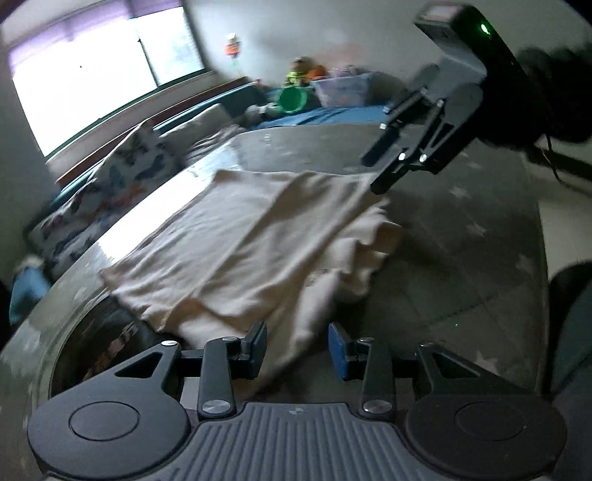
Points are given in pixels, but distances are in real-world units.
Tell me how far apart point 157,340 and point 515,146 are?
0.390 metres

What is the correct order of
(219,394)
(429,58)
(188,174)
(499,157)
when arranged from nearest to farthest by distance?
(219,394)
(499,157)
(188,174)
(429,58)

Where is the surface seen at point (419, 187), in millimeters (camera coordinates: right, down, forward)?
(150, -66, 309)

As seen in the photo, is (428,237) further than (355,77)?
No

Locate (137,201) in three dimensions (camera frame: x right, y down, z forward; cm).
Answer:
(-99.0, -26.2, 152.5)

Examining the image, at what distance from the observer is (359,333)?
0.187m

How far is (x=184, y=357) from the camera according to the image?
0.090 metres

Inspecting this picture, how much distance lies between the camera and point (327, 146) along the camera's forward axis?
18.86 inches

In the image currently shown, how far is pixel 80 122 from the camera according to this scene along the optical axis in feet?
5.905

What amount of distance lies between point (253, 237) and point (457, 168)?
286 mm

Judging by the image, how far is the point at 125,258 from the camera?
35.8 cm

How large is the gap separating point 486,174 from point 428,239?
0.542ft

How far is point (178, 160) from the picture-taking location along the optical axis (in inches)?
70.18

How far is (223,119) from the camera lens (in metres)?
1.983

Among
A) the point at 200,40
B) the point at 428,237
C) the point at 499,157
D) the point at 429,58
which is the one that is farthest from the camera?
the point at 200,40

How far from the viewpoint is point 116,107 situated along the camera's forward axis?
2052mm

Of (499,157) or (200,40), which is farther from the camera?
(200,40)

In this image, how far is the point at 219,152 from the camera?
663mm

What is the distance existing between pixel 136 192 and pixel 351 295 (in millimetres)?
1747

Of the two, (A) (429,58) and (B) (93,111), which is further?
(B) (93,111)

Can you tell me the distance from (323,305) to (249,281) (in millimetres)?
79

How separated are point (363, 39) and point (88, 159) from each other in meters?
2.275

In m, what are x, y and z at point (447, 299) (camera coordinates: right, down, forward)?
(0.116, 0.044, 0.186)
